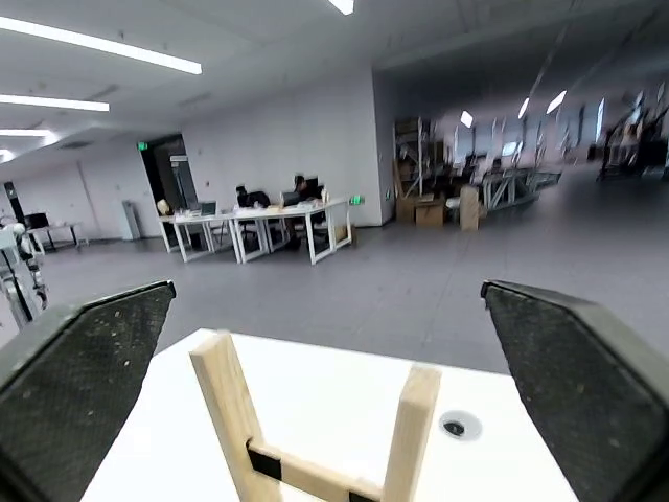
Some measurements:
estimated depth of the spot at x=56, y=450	5.5 centimeters
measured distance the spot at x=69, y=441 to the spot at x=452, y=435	47.7 centimeters
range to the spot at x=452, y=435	43.8 centimeters
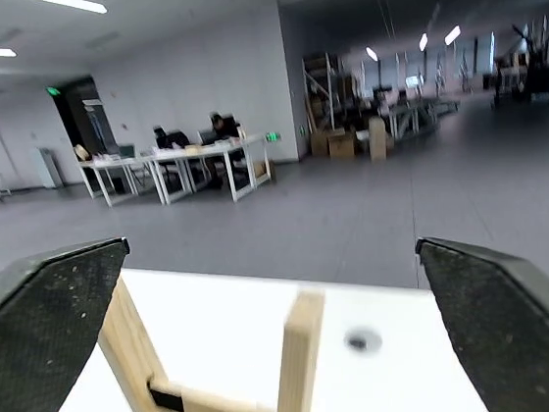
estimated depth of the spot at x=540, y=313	5.1 centimeters
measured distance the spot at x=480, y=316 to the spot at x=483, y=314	0.1 centimeters
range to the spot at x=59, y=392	6.4 centimeters
